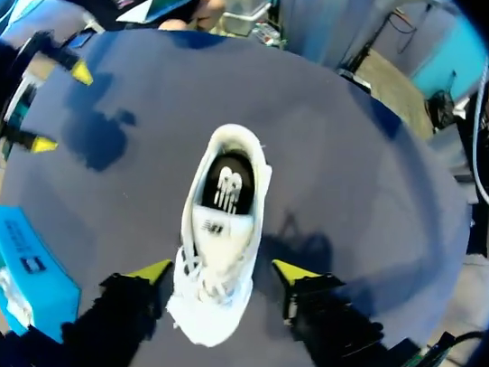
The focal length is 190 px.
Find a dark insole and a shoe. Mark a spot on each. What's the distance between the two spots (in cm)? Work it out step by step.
Dark insole: pixel (228, 183), depth: about 23.7 cm
Shoe: pixel (220, 239), depth: about 17.0 cm
Gap in the image plane: about 5.5 cm
Depth gap = 23.7 - 17.0 = 6.7 cm
Straight-line distance = sqrt(gap in the image plane^2 + depth gap^2) = sqrt(5.5^2 + 6.7^2) = 8.7 cm
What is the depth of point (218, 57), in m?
0.320
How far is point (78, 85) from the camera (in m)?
0.360
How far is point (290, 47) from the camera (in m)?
0.561
